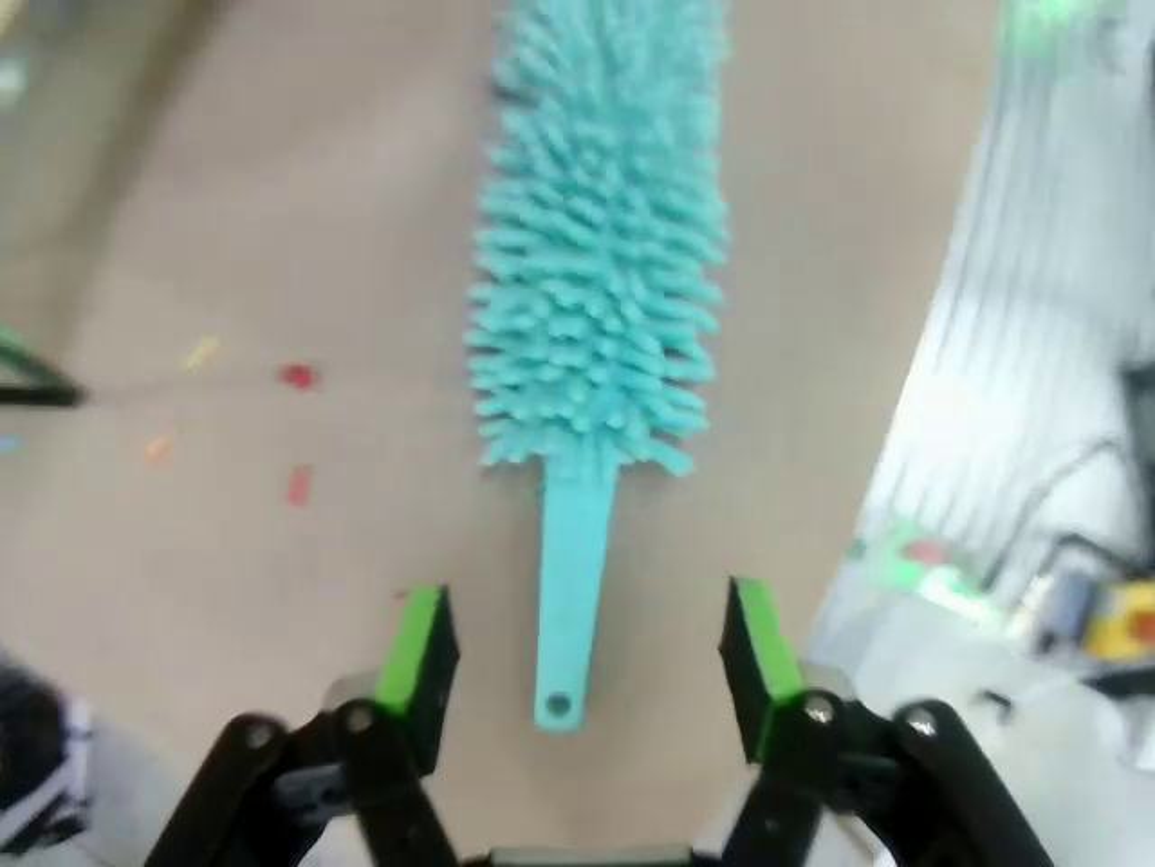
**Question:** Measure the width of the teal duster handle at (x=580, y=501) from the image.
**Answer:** 2.8 centimetres.

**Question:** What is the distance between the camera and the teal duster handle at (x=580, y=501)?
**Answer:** 30.1 centimetres.

